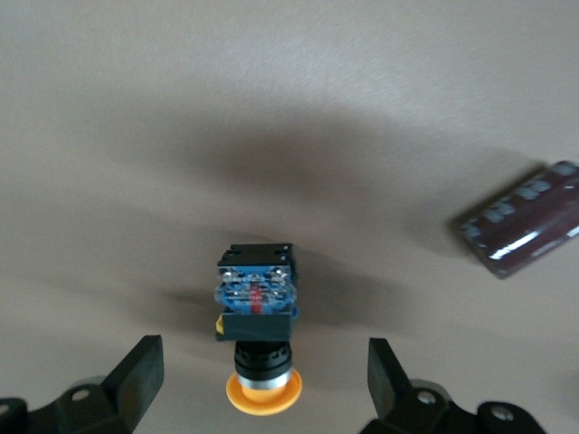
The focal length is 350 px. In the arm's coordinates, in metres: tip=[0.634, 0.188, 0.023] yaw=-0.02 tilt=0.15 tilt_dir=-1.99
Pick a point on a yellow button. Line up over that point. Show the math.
Yellow button: pixel (261, 339)
Going straight down, the gripper lands at: (268, 344)
Error right in the image ≈ -0.004 m
Error up in the image ≈ 0.003 m
Image right, in the arm's axes = (cos(yaw), sin(yaw)) = (cos(-0.02), sin(-0.02)) = (1.000, -0.020)
Image up, in the arm's axes = (-sin(yaw), cos(yaw)) = (0.020, 1.000)
Move = error right × image right + error up × image up = -0.004 × (1.000, -0.020) + 0.003 × (0.020, 1.000) = (-0.004, 0.003) m
Goal = tip + move = (0.634, 0.188) + (-0.004, 0.003) = (0.630, 0.191) m
Distance to move = √((-0.004)² + 0.003²) = 0.005 m
Lined up before moving (within 0.02 m)? 0.005 < 0.02, so yes
